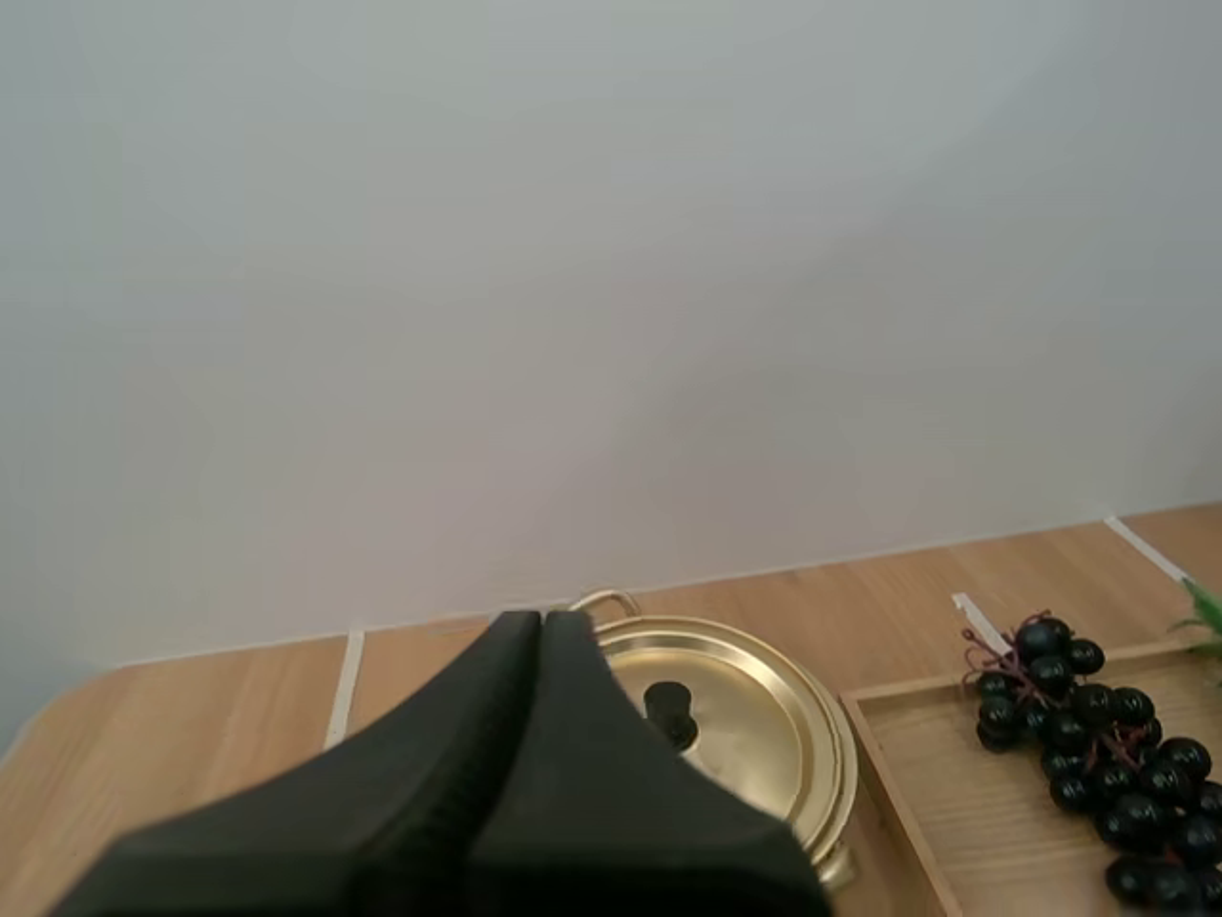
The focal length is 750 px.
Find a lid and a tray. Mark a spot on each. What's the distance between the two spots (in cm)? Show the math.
Lid: pixel (736, 707), depth: about 38.3 cm
Tray: pixel (969, 812), depth: about 38.8 cm
Difference across the image: about 13.7 cm
Depth difference = 38.8 - 38.3 = 0.5 cm
Total distance = sqrt(difference across the image^2 + depth difference^2) = sqrt(13.7^2 + 0.5^2) = 13.7 cm
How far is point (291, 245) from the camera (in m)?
0.416
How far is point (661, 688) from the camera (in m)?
0.360
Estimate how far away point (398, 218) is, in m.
0.417
